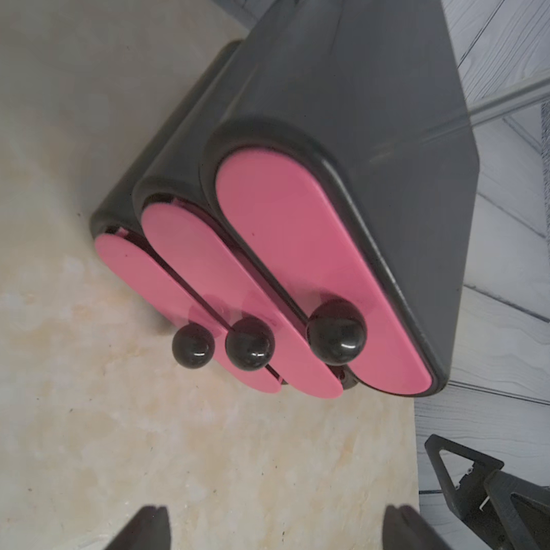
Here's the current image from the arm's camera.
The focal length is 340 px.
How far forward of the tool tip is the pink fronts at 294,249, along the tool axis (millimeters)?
88
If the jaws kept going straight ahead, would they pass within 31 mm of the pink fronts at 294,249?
no
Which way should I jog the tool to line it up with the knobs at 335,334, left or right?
right
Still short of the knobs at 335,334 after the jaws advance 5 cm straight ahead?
yes
